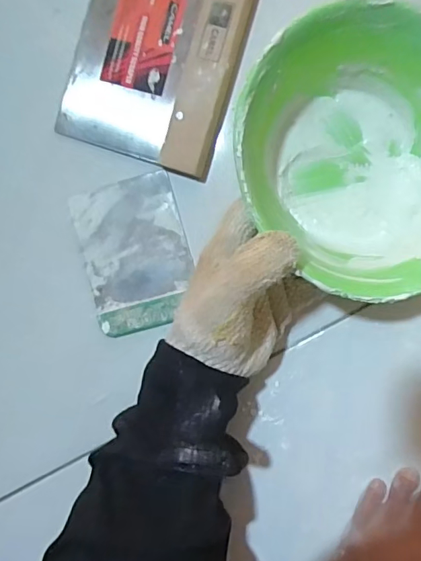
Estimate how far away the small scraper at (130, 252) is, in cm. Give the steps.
Opposite edges: (115, 182), (155, 327)
True size ≈ 11.2 cm
Apparent size = √((155 − 115)² + (327 − 182)²) = 150 px
Focal length ≈ 490 px
Depth = focal length × true size ÷ apparent size = 490 × 11.2 ÷ 150 = 36.6 cm
